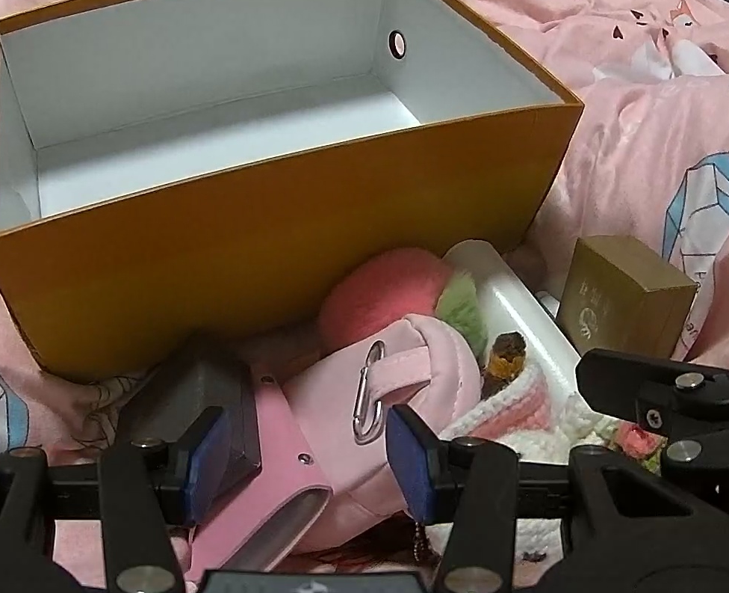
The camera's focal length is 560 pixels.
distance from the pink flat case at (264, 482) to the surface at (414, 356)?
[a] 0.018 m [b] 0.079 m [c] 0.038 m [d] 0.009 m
[b] 0.079 m
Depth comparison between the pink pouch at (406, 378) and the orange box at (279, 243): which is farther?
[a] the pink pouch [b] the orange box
[b] the orange box
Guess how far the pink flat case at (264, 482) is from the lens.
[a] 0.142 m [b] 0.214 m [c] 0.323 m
[b] 0.214 m
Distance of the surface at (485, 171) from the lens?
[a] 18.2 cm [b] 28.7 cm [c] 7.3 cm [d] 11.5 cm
[b] 28.7 cm
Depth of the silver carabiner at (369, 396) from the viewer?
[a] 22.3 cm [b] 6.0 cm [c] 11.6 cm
[a] 22.3 cm
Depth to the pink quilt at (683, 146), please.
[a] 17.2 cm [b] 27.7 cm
[b] 27.7 cm
